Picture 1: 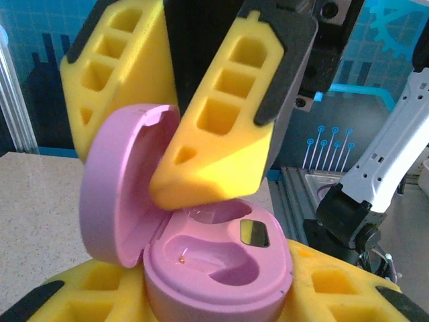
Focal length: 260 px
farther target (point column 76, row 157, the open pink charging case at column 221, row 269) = point column 76, row 157
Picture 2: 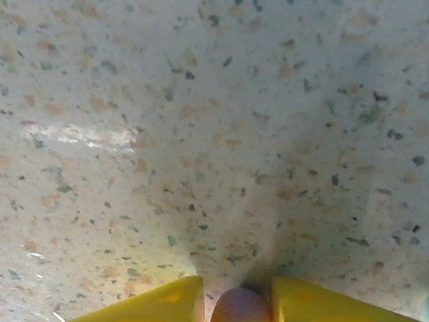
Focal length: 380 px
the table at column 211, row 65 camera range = 6 centimetres
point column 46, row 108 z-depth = 7 centimetres
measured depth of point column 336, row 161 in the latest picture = 7 centimetres
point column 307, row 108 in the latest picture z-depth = 7 centimetres
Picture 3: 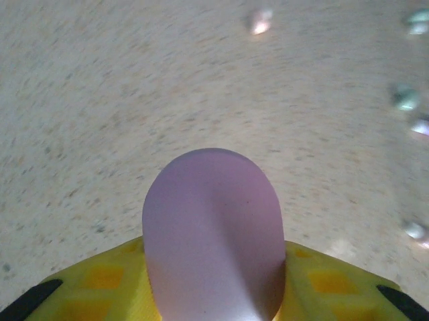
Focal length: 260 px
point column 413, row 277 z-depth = 22 centimetres
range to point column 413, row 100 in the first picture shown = 33 centimetres
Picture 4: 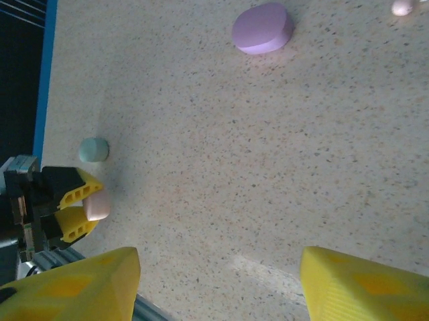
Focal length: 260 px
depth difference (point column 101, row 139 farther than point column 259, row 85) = 16 centimetres
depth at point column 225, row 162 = 30 centimetres
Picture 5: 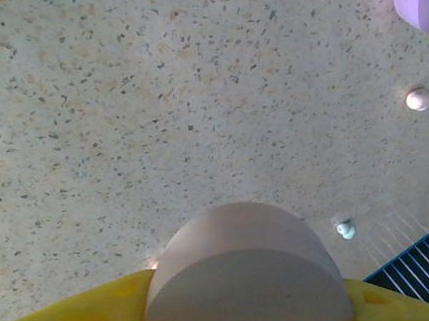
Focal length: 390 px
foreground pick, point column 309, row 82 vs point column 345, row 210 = point column 309, row 82
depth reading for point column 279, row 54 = 21 centimetres
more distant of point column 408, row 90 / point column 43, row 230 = point column 408, row 90
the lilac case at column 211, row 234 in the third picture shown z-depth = 7 centimetres
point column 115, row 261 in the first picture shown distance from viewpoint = 6 centimetres
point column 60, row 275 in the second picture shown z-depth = 10 centimetres
